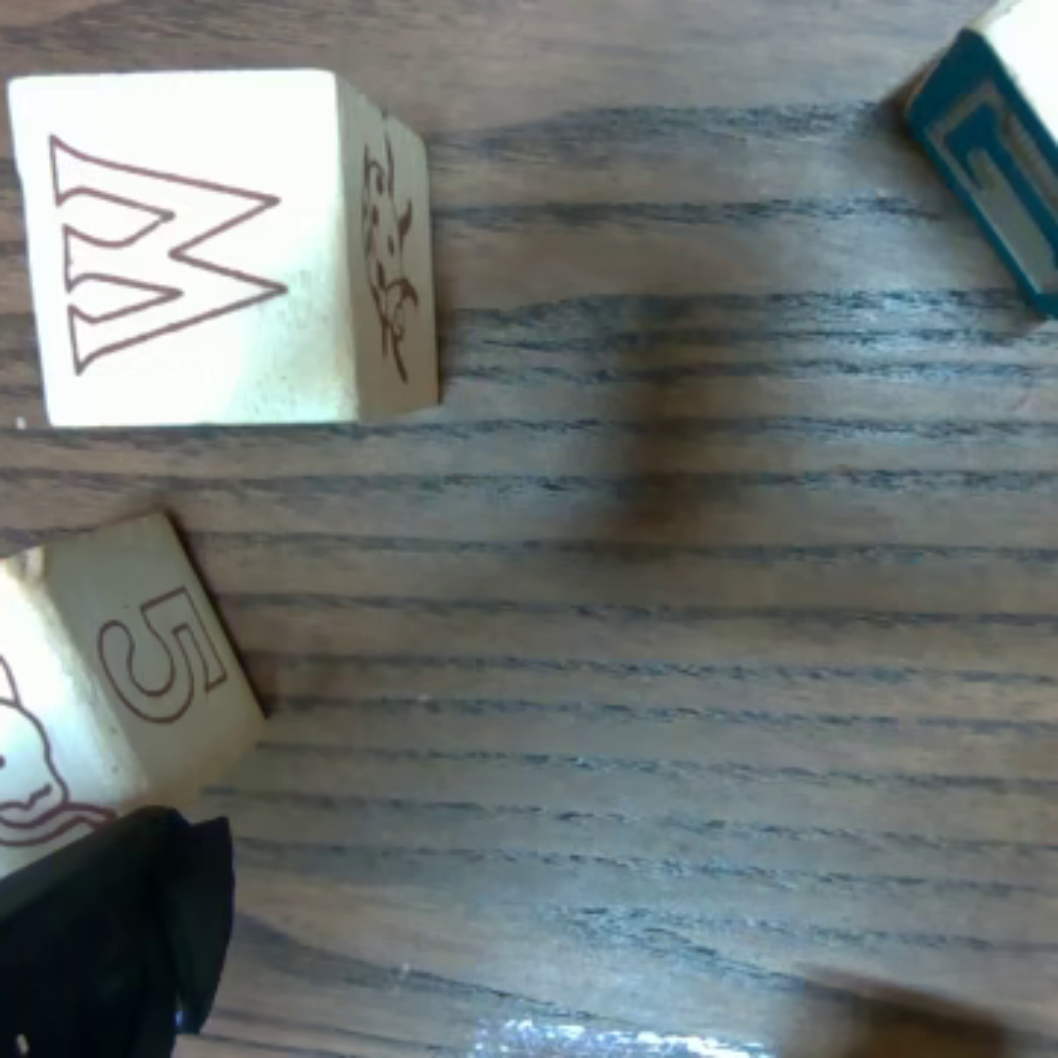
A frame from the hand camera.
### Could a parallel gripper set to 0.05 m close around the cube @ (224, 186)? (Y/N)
Y

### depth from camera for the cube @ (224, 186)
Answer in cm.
about 8.3 cm

